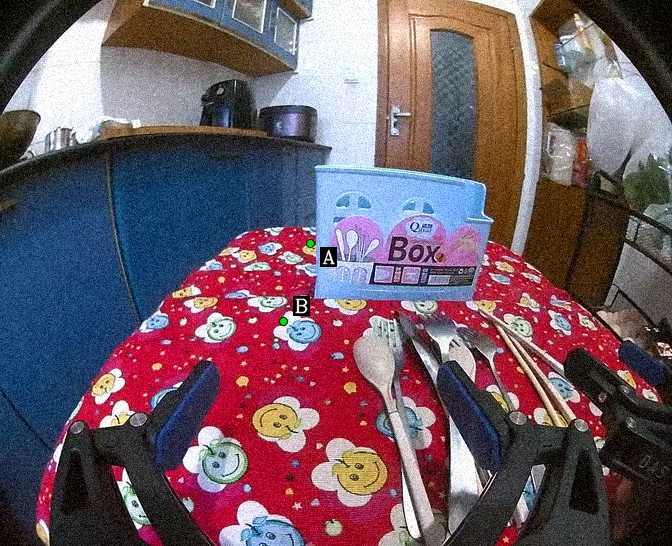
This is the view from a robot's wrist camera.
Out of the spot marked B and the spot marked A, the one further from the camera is the spot marked A.
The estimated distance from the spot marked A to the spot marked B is twenty-four centimetres.
